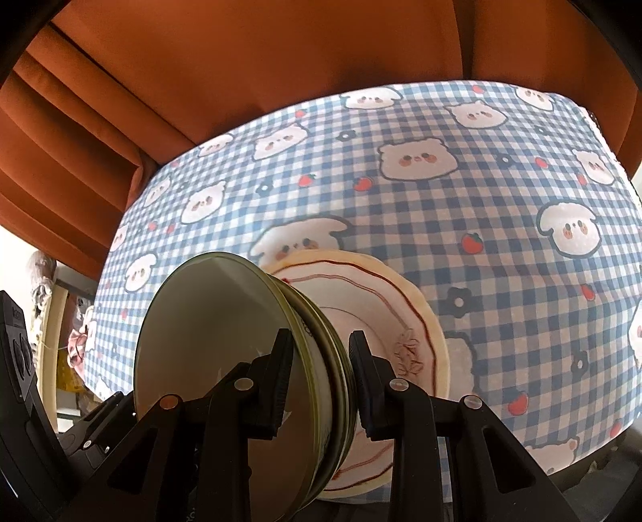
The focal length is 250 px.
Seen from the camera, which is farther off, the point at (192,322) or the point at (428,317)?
The point at (428,317)

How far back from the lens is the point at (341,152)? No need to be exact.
12 inches

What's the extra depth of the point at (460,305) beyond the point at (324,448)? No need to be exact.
5 inches

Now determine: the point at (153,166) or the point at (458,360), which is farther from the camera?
The point at (153,166)

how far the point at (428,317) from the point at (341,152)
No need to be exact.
10 inches

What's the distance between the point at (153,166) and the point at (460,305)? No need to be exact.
29 inches

